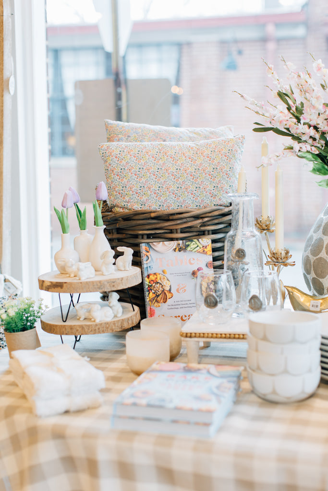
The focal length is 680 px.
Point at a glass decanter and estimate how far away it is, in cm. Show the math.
Pixel: (242, 241)
Endpoints: (240, 315), (245, 192)
Size in pixels = sqrt((245 - 240)^2 + (315 - 192)^2) = 123 px
Actual size: about 32.6 cm
Depth = focal length * actual size / size in pixels = 680 * 32.6 / 123 = 180.2 cm
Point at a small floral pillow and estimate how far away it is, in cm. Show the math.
Pixel: (171, 173)
Endpoints: (106, 177), (239, 168)
Size in pixels = sqrt((239 - 106)^2 + (177 - 168)^2) = 133 px
Actual size: about 37.7 cm
Depth = focal length * actual size / size in pixels = 680 * 37.7 / 133 = 192.8 cm
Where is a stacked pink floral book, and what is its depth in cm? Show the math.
Pixel: (178, 399)
Endpoints: (114, 411), (238, 388)
Size in pixels = sqrt((238 - 114)^2 + (411 - 388)^2) = 126 px
Actual size: about 25.8 cm
Depth = focal length * actual size / size in pixels = 680 * 25.8 / 126 = 139.2 cm
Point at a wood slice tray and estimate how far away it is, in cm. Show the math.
Pixel: (87, 324)
Endpoints: (41, 324), (139, 318)
Size in pixels = sqrt((139 - 41)^2 + (324 - 318)^2) = 98 px
Actual size: about 24.7 cm
Depth = focal length * actual size / size in pixels = 680 * 24.7 / 98 = 171.4 cm
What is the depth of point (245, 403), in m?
1.453
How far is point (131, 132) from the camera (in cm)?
205.4
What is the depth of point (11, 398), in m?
1.498
